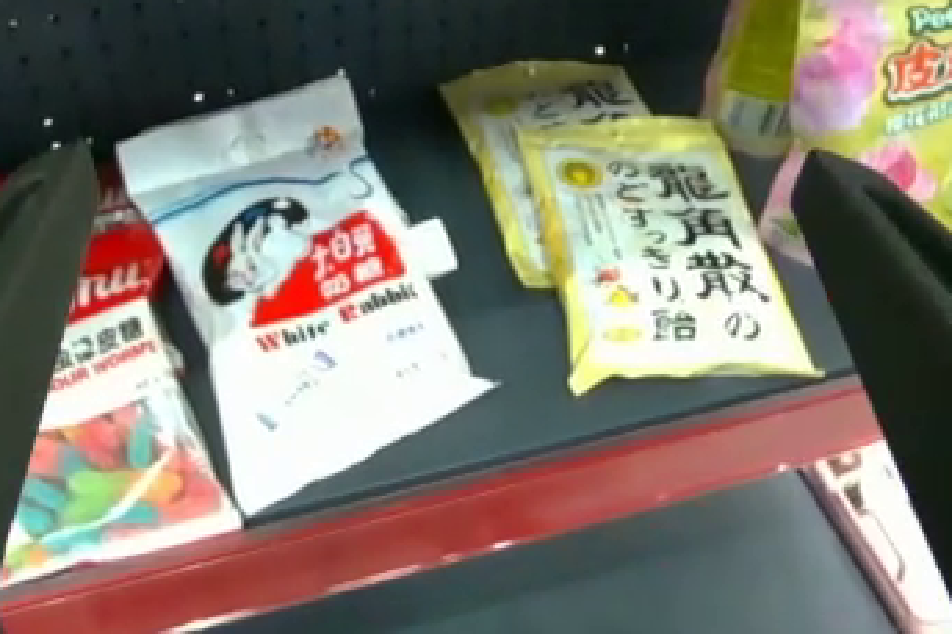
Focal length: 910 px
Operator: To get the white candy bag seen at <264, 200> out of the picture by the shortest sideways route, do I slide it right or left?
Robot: left
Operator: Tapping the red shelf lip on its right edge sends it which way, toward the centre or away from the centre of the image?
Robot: away from the centre
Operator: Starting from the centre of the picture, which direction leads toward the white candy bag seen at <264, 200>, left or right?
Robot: left
